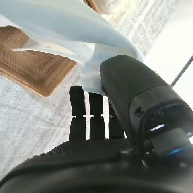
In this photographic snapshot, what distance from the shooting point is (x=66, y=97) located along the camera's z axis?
102.2 cm

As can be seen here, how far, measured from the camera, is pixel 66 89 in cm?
98.2

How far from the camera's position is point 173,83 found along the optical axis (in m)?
2.224

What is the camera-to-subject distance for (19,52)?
50.8 cm

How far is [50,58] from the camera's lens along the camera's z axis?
574mm

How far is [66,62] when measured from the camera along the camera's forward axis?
1.949 ft

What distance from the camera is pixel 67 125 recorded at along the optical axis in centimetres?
115.5

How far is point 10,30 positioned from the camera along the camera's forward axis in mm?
456
